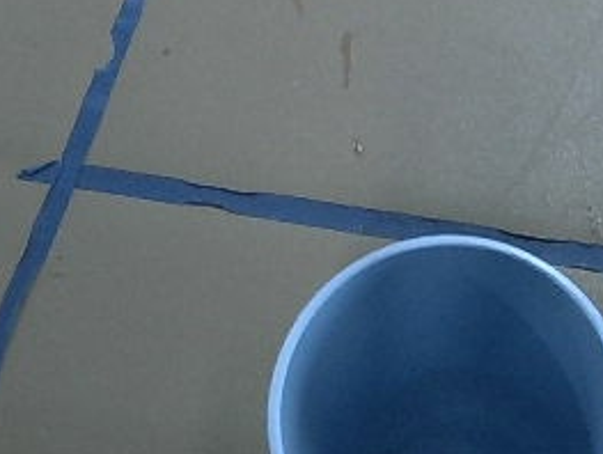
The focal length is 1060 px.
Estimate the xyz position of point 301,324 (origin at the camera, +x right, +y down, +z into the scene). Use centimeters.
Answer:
(0.0, 2.2, 24.9)

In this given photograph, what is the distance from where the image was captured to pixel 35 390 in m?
0.363

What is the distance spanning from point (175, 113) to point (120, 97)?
0.024 m

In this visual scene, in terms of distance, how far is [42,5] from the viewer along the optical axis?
43.0cm

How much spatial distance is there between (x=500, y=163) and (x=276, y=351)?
10.1 cm

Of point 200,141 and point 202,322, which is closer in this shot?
point 202,322

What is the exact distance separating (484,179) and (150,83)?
5.27 inches

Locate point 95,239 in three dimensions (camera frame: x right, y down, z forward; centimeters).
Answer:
(-7.3, 0.4, 38.3)

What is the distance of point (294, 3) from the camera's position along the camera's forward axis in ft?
1.352

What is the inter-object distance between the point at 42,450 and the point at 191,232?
0.085 meters

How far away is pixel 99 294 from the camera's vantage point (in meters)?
0.374

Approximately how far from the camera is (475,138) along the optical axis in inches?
14.80

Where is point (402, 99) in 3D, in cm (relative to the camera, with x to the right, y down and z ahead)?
(3.7, -4.7, 38.7)

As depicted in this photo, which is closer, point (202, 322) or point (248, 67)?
point (202, 322)

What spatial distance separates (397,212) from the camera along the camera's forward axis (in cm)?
36.9

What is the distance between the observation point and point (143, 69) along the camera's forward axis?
410 millimetres

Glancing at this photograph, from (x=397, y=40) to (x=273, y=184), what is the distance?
74 mm

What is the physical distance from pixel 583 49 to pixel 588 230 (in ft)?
0.241

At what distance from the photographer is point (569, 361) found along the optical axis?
26.3 centimetres

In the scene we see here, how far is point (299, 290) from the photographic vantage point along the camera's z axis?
363 millimetres
